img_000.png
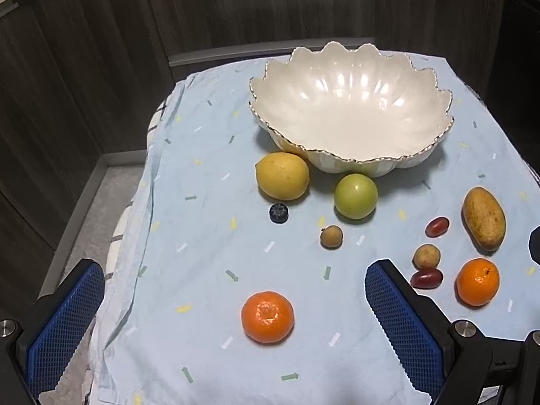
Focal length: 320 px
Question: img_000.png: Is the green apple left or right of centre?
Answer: right

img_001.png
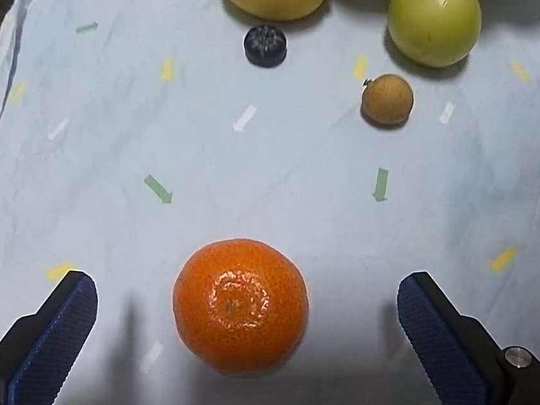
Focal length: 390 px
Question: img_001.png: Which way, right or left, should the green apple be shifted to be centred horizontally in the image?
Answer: left

